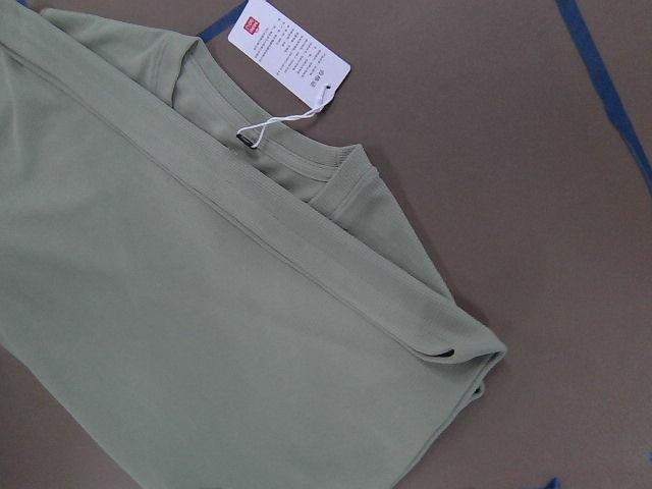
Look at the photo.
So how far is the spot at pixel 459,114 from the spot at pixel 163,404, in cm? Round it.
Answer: 34 centimetres
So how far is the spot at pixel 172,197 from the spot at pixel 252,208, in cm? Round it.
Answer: 8 centimetres
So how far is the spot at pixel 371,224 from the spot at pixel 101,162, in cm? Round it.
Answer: 25 centimetres
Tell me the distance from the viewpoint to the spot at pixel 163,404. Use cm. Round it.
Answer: 41 centimetres
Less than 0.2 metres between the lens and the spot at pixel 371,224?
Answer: nope
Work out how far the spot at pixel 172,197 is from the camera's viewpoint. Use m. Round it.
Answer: 0.39 metres
